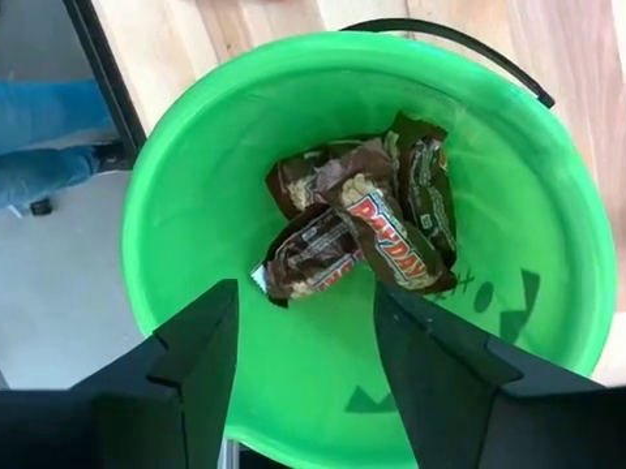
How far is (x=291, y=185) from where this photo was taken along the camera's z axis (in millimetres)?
246

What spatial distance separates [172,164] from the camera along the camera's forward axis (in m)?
0.154

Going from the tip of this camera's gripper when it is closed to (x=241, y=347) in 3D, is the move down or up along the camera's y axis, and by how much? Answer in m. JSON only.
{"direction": "down", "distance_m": 0.038}

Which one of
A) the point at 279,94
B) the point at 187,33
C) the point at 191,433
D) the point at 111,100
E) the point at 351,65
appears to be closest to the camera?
the point at 191,433

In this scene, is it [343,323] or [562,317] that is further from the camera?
[343,323]

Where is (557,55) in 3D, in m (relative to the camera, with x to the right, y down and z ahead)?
(0.124, -0.091, 0.225)

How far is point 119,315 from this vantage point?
4.732 ft

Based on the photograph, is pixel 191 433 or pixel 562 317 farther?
pixel 562 317

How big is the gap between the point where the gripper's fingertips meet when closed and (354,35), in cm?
7.5

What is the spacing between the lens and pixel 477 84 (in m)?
0.115

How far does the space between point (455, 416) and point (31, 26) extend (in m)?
1.528

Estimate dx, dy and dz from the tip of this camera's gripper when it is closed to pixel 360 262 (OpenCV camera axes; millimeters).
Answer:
(26, -1, 146)

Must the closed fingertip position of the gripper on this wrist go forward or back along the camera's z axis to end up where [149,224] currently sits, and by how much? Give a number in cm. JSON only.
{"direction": "forward", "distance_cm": 5.1}

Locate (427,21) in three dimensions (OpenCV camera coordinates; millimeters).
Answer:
(61, -114, 231)

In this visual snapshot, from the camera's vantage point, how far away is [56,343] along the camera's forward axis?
156.5cm

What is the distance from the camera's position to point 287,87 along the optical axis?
0.489ft

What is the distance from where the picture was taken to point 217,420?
0.264 ft

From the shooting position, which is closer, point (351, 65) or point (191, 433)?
point (191, 433)

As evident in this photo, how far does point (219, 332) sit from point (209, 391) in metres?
0.011

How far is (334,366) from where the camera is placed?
0.720 feet

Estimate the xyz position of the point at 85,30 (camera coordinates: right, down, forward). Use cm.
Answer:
(-15.5, -13.9, 27.3)

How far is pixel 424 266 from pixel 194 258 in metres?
0.117

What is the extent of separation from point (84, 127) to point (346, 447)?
3.338ft

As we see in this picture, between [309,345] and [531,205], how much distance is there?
0.130 metres

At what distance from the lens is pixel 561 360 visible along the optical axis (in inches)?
5.58

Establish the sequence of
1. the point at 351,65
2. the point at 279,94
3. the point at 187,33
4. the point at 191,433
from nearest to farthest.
the point at 191,433 → the point at 351,65 → the point at 279,94 → the point at 187,33

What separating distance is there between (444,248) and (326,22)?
143mm
